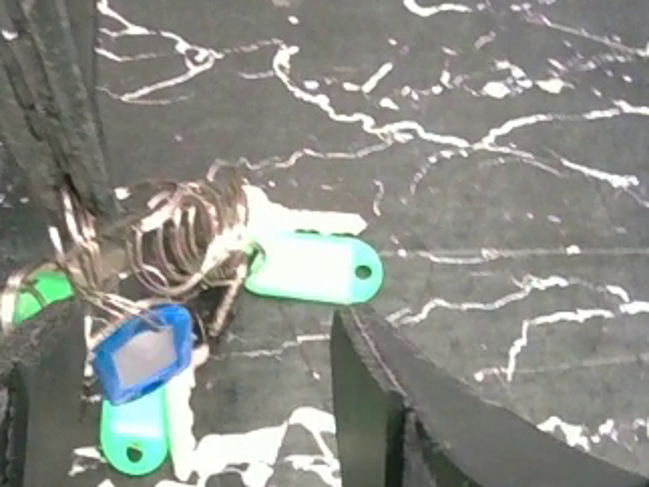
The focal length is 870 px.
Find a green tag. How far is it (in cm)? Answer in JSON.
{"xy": [314, 266], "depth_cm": 29.0}
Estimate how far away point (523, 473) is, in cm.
7.2
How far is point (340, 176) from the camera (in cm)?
30.7
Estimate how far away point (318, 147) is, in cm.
31.3
